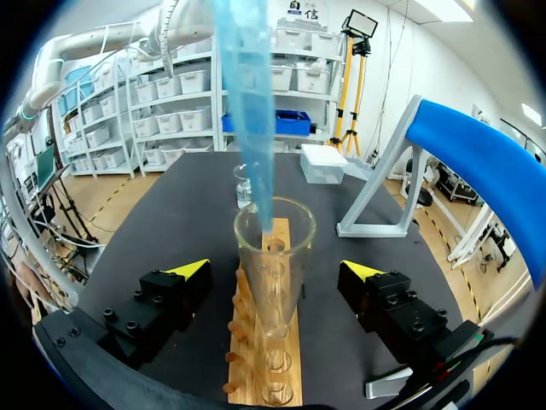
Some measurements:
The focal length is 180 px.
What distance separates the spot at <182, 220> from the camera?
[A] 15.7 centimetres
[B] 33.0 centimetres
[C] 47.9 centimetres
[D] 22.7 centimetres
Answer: B
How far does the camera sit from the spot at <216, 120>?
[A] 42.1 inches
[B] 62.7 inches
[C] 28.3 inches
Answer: B
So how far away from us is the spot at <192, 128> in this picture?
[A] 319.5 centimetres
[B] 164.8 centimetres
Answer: B
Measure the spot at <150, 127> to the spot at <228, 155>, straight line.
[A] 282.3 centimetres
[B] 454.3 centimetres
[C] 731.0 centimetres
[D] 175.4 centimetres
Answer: D
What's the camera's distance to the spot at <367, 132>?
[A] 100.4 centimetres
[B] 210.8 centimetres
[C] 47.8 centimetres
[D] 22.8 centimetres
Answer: B
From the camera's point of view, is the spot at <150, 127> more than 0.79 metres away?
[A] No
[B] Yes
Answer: B
